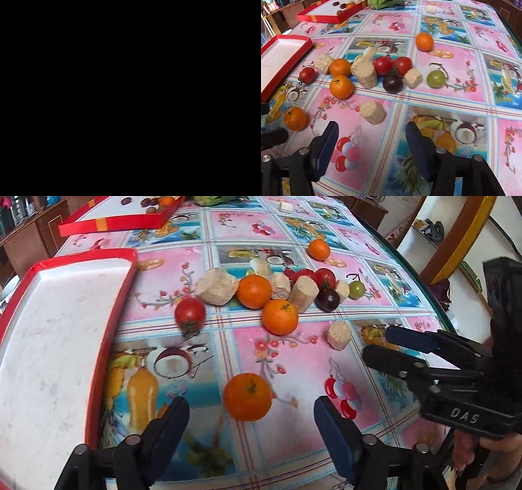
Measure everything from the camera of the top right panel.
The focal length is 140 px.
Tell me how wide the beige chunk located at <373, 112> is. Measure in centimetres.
3.5 cm
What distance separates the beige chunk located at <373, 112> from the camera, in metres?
0.159 m
